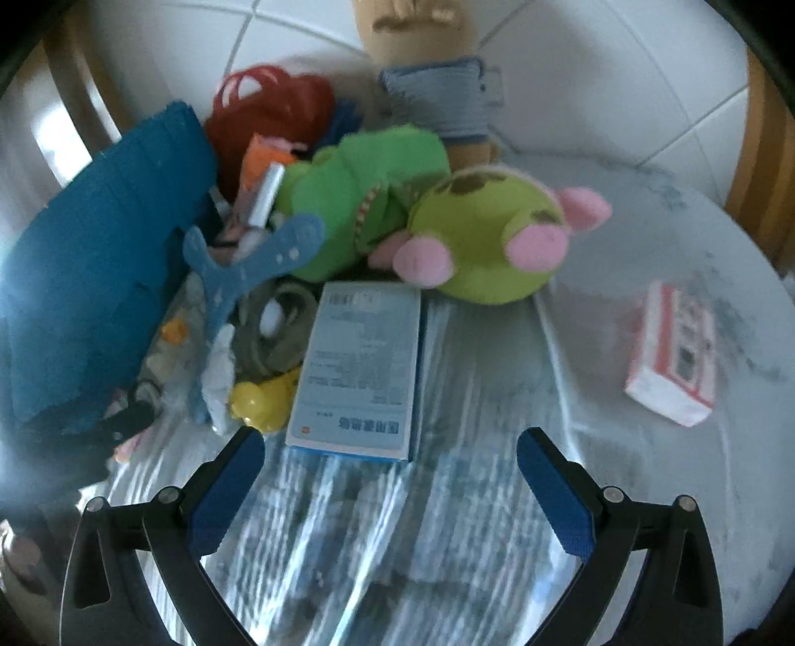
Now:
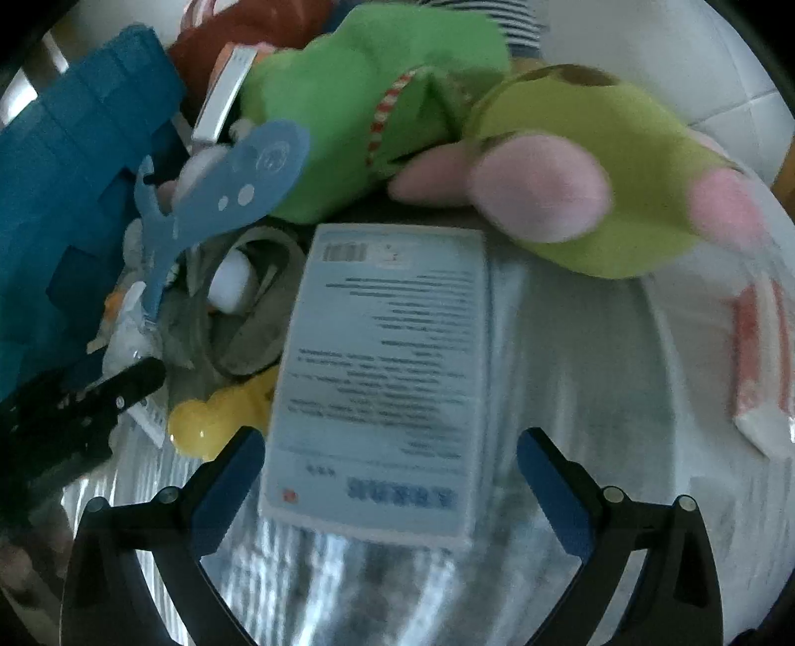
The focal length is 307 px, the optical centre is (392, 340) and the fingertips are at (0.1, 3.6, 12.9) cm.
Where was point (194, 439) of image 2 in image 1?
[247, 405]
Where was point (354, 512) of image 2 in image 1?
[342, 436]
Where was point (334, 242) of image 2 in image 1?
[335, 292]
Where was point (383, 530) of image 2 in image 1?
[358, 447]
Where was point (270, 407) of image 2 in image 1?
[296, 386]
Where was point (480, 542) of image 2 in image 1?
[417, 466]
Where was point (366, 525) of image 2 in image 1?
[349, 444]
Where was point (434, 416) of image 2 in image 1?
[387, 383]
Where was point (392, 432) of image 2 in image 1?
[365, 391]
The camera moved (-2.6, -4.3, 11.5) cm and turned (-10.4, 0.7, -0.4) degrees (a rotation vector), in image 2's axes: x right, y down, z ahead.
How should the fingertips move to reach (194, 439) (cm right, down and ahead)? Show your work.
Match in image 1: (247, 405)
Lens distortion: too large to triangulate
Depth ≈ 12.9 cm
Right of the camera ≈ -10.3 cm
Down from the camera ≈ 5.2 cm
From the fingertips = (right, down, depth) - fingertips = (-10.3, 5.2, 12.9) - (0.1, 3.6, 12.9) = (-10.4, 1.6, 0.0) cm
Between the fingers? no
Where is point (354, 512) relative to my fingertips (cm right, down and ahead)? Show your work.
Match in image 1: (342, 436)
Lens distortion: too large to triangulate
Depth ≈ 12.2 cm
Right of the camera ≈ -1.7 cm
Down from the camera ≈ 7.8 cm
From the fingertips = (right, down, depth) - fingertips = (-1.7, 7.8, 12.2) - (0.1, 3.6, 12.9) = (-1.8, 4.2, -0.7) cm
Between the fingers? no
